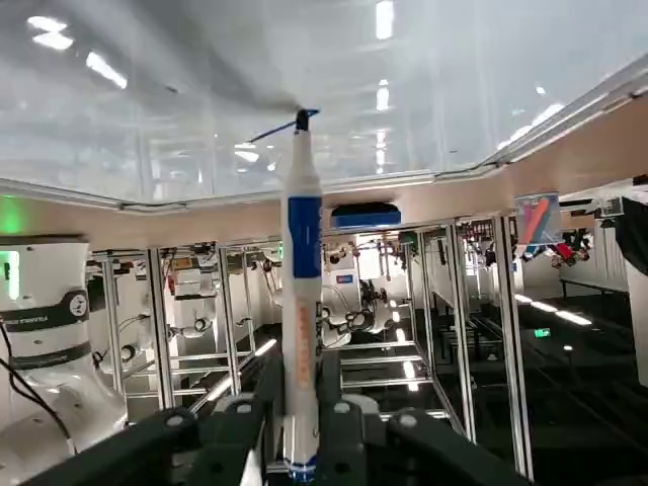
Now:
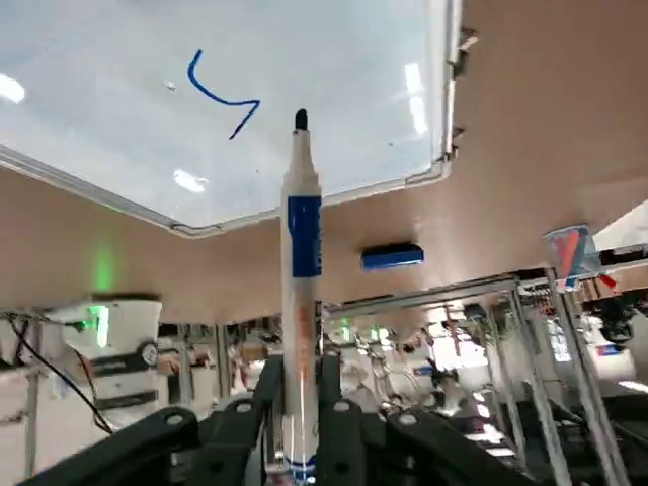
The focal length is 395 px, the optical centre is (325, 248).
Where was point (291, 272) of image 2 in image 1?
moved
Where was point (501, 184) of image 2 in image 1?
[518, 170]
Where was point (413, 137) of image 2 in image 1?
[481, 145]
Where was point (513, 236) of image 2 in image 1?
[487, 198]
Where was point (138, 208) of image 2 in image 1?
[70, 191]
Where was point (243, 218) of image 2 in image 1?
[217, 196]
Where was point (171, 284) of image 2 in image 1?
[103, 229]
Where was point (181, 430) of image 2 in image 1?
on the gripper
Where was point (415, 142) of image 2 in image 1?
[478, 148]
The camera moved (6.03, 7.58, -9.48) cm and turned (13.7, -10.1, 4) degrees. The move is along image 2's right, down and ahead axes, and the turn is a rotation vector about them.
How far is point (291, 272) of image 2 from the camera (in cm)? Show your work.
Match in image 1: it moved, so can't triangulate
Depth by eye ~ 13.3 cm
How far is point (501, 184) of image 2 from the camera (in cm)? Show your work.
Match in image 1: (518, 170)
Lens distortion: small
Without the rotation = (518, 170) rotated by (-13.7, 10.1, -4) degrees = (604, 245)
Disparity in x = 604 - 501 = 103 px
Pixels from centre = 604 - 325 = 279 px
Depth = (focal length * move right - pixels from centre * move ahead) / disparity = (395 * 6.03 - 279 * (-9.48)) / 103 = (2381.85 - (-2644.92)) / 103 = 5026.77 / 103 = 48.8 cm
